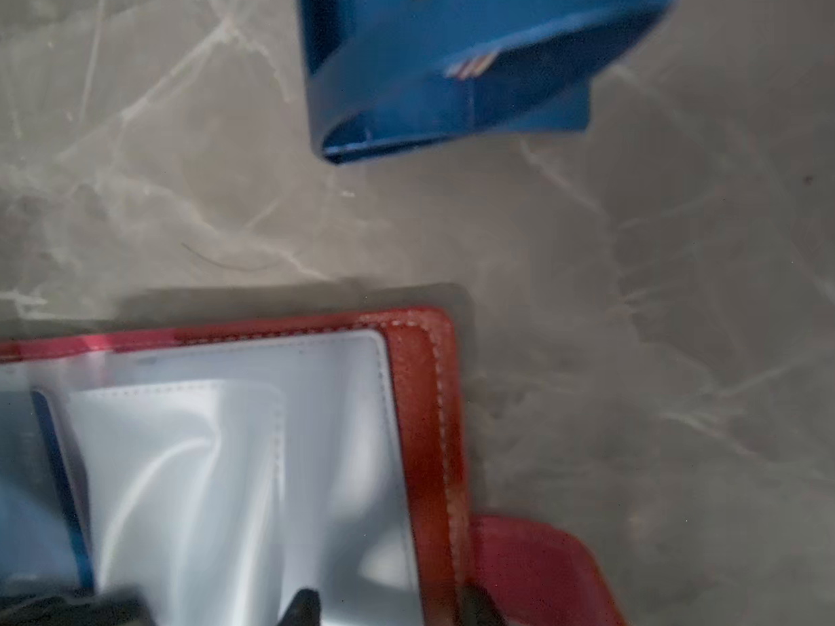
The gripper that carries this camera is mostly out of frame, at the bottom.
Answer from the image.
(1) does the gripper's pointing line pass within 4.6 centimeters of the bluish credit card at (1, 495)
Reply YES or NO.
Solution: NO
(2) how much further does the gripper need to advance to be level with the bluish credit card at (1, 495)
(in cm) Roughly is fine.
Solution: 3 centimeters
